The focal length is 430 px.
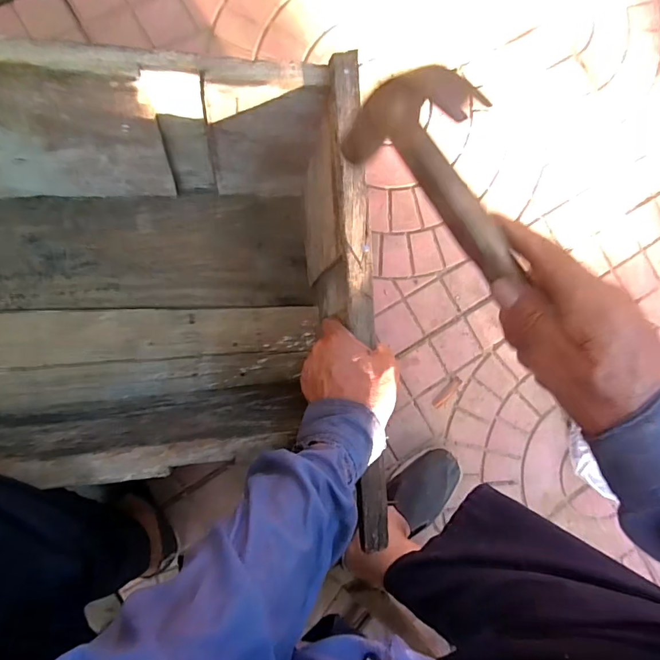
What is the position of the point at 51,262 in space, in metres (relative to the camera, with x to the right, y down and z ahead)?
(-0.421, -0.102, 0.650)

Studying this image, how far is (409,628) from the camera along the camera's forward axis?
0.676 meters

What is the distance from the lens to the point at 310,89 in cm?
46.6

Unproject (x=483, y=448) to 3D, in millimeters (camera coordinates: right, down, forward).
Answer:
(283, 220, 796)

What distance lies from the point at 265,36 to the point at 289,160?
0.275m

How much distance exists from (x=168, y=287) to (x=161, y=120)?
0.255 meters

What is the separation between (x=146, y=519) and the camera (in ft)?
2.059

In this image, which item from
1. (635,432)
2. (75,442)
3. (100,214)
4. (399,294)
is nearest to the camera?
(635,432)

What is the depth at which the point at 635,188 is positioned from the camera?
34.59 inches

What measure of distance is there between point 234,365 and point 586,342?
54.3 cm

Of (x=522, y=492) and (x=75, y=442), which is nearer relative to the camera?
(x=75, y=442)

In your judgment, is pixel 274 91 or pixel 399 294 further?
pixel 399 294

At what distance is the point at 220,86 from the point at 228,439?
36.6 cm

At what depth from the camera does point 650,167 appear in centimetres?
88.6

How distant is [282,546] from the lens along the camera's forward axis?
27.9 cm

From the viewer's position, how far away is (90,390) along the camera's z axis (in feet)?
2.150

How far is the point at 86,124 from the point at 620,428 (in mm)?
594

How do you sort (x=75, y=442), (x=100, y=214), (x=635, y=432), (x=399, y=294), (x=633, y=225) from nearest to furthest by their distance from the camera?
(x=635, y=432) → (x=75, y=442) → (x=100, y=214) → (x=399, y=294) → (x=633, y=225)

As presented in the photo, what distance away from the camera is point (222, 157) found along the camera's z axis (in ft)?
1.881

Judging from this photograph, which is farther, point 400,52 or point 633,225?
point 633,225

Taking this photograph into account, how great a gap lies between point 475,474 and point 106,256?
73.2 cm

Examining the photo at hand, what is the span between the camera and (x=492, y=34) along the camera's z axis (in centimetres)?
83.8

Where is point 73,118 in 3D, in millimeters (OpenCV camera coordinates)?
(-294, -241, 492)
